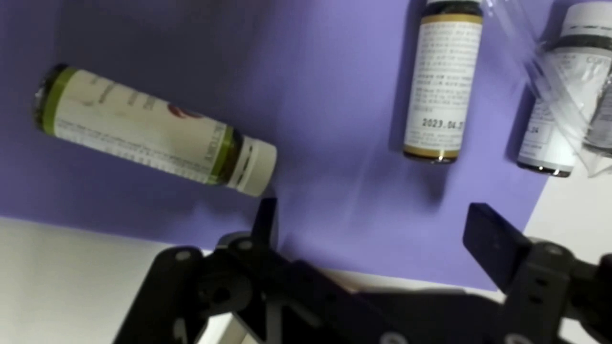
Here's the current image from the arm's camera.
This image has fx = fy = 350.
- the surface at (205, 55) depth estimate: 14 cm
- gold-banded bottle (x, y): (444, 86)
- camera-to-surface at (547, 164) distance: 17 cm
- camera range to the green-banded bottle seen at (139, 127): 12 cm
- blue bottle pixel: Can't see any blue bottle
